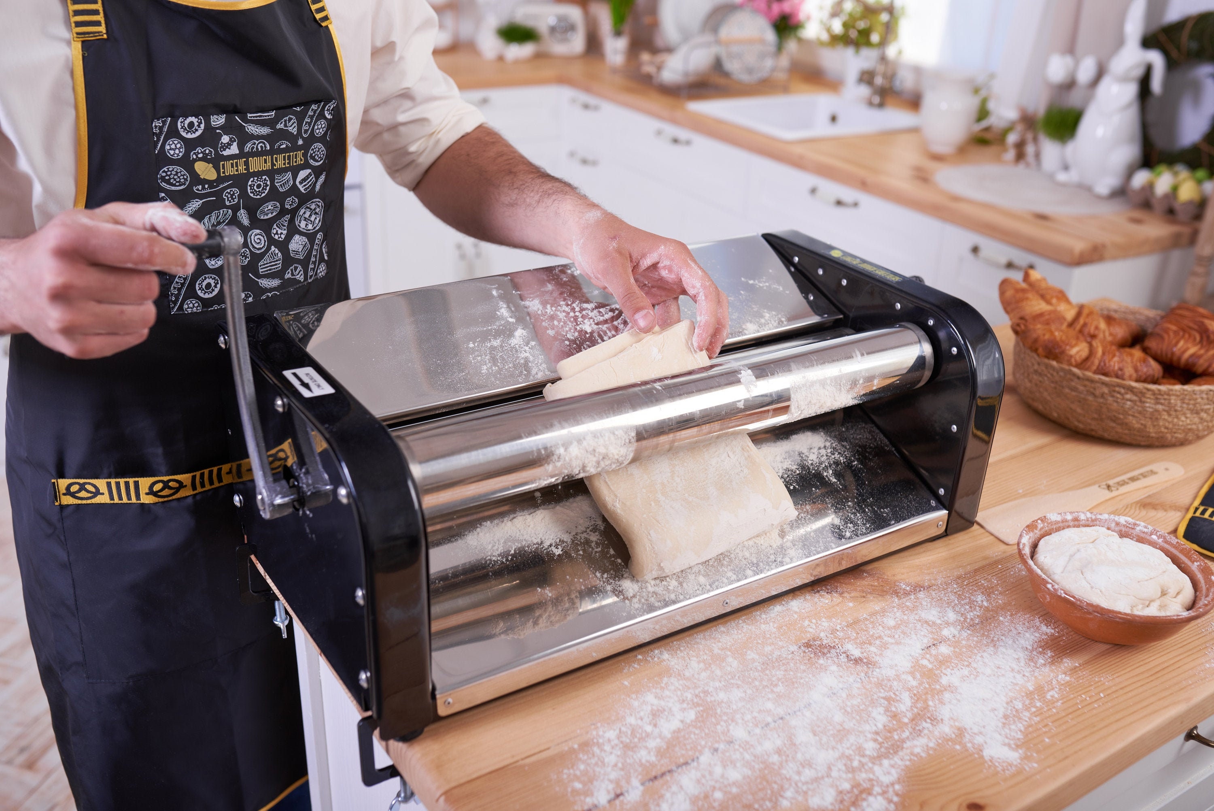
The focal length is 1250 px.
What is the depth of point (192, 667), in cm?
118.4
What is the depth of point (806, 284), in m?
1.262
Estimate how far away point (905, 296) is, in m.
1.154
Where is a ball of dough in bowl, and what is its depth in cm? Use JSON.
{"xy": [1113, 572], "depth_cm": 101.7}
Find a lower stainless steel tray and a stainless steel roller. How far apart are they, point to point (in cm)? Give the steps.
Lower stainless steel tray: pixel (590, 594), depth ≈ 97.9 cm
Stainless steel roller: pixel (652, 415), depth ≈ 96.3 cm
Offset across the image ≈ 14.7 cm
Depth offset = 97.9 - 96.3 = 1.6 cm
Straight-line distance = √(offset across the image² + depth offset²) = √(14.7² + 1.6²) = 14.8 cm
